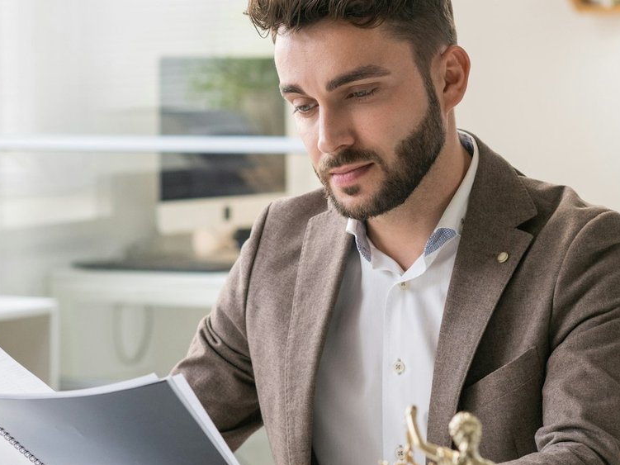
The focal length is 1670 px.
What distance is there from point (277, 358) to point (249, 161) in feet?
8.57

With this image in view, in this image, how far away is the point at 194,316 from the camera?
477 centimetres

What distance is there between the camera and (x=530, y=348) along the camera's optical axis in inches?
76.4

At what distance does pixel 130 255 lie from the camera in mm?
4889

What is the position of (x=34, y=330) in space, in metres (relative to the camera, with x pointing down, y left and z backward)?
(0.27, 0.77, -4.67)

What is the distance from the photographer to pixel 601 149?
14.3ft

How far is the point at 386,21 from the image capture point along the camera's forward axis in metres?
2.01

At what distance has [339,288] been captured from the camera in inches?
84.4

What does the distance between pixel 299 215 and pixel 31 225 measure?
294 centimetres

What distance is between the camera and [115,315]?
4.92 meters

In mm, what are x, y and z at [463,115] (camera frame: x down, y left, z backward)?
(-320, -420, -4541)

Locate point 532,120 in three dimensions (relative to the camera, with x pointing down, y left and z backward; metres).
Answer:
(-0.30, -0.59, -4.43)

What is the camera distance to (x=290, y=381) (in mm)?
2103

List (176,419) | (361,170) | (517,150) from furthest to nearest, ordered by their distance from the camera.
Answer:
(517,150)
(361,170)
(176,419)

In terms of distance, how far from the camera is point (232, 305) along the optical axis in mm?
2230

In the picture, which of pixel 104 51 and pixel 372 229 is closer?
pixel 372 229

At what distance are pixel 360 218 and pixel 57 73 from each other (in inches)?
122

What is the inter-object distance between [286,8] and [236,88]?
9.07ft

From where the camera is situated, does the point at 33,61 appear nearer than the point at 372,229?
No

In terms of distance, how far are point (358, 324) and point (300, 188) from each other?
2529 mm

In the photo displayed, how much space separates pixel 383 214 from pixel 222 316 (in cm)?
30

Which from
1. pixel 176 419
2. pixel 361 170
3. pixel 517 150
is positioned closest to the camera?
pixel 176 419

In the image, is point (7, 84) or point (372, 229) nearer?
point (372, 229)
